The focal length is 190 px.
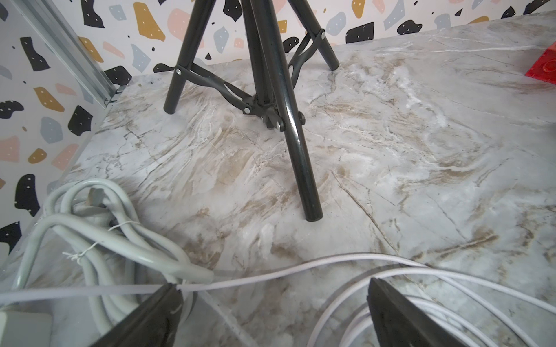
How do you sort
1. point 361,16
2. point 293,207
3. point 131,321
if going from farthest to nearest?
point 361,16, point 293,207, point 131,321

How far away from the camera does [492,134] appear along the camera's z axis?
8.48 inches

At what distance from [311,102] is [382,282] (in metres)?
0.24

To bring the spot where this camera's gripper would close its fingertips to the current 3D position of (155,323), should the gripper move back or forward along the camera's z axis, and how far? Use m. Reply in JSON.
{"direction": "back", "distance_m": 0.019}

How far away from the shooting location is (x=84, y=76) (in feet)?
1.15

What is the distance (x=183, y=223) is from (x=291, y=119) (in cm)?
13.5

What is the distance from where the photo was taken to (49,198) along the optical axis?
0.17 metres

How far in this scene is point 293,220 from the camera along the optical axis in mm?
178

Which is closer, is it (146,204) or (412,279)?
(412,279)

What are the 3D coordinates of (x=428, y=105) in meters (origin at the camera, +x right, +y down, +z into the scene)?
(0.198, -0.091, 0.252)

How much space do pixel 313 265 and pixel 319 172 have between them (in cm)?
9.0

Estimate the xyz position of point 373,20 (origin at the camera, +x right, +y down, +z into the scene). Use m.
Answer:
(0.190, -0.289, 0.376)

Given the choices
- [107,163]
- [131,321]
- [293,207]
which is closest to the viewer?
[131,321]

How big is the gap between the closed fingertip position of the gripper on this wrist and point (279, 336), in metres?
0.06

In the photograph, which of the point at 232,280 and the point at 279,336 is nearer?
the point at 279,336

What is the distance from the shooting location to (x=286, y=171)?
21.1 cm

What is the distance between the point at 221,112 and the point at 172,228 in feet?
0.55

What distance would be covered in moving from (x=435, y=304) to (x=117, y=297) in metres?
0.21

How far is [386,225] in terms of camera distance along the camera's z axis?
169 millimetres

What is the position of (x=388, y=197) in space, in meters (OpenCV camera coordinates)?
(0.107, 0.015, 0.184)

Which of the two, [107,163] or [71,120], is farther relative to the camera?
[71,120]

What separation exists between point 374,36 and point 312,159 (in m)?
0.35

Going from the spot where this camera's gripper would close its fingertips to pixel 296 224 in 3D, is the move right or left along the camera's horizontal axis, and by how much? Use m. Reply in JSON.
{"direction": "right", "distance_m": 0.020}

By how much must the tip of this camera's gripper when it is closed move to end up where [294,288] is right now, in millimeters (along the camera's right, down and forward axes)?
(15, 26, 52)

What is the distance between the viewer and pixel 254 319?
0.455ft

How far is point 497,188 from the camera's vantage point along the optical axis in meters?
0.18

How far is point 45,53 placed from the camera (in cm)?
31.1
